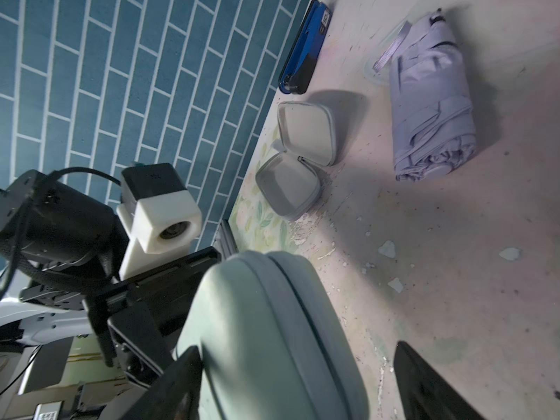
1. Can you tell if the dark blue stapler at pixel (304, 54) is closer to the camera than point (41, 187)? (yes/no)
no
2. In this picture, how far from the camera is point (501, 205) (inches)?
6.9 in
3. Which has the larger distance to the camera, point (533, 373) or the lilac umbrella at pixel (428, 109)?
the lilac umbrella at pixel (428, 109)
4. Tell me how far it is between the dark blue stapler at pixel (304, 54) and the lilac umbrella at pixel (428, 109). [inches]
13.0 in
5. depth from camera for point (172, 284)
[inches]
7.1 in
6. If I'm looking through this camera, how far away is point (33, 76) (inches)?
19.1 in
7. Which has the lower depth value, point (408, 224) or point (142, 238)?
point (142, 238)
